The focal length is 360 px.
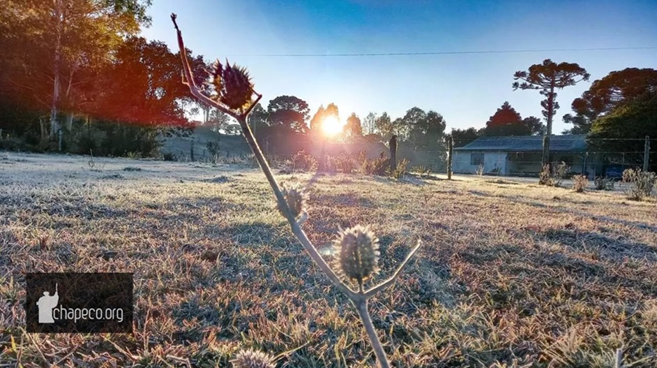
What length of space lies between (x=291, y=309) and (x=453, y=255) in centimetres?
110

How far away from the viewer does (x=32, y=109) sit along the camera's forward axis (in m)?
18.4

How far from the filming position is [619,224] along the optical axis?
334 cm

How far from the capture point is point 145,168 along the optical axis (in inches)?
357

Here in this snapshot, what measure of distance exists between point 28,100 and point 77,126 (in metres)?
2.75

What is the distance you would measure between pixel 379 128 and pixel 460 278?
49.2 meters

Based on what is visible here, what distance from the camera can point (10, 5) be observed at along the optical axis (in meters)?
16.1

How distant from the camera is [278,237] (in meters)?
2.35

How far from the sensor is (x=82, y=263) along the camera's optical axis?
162 cm

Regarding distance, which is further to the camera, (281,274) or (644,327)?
(281,274)

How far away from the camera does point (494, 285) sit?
1605mm

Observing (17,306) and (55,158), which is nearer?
(17,306)

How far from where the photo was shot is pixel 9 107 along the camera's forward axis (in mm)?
17953

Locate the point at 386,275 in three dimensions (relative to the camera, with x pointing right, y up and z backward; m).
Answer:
(0.28, -0.44, -1.75)

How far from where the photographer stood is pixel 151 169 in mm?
9023

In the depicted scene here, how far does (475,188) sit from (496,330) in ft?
25.3

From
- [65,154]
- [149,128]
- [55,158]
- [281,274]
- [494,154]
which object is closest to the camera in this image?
[281,274]

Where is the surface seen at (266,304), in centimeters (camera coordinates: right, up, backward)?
(-23, -45, -135)

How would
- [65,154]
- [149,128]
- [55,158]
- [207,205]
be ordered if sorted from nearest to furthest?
[207,205] → [55,158] → [65,154] → [149,128]

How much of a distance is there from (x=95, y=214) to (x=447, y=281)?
2.47 m

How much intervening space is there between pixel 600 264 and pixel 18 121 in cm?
2392

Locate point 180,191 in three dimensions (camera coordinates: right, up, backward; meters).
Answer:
(-1.79, -0.09, -4.39)
